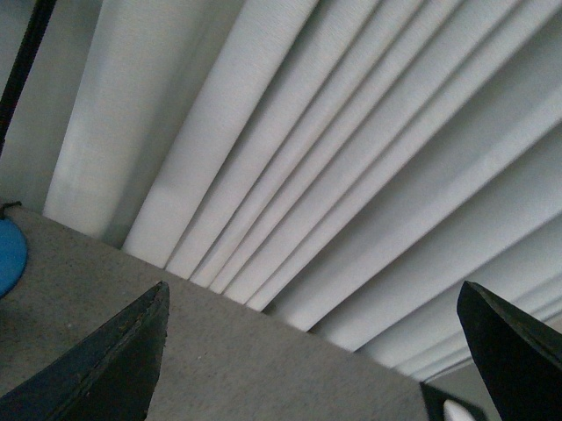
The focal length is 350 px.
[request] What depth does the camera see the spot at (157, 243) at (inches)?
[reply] About 17.1 inches.
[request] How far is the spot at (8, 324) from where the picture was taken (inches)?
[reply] About 12.7 inches.
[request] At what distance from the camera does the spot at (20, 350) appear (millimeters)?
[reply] About 314 millimeters.
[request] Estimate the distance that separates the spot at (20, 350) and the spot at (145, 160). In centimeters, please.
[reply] About 21.6 centimeters.
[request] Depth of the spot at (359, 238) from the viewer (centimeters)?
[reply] About 43.6 centimeters.
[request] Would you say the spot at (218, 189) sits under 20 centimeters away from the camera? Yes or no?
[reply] No.
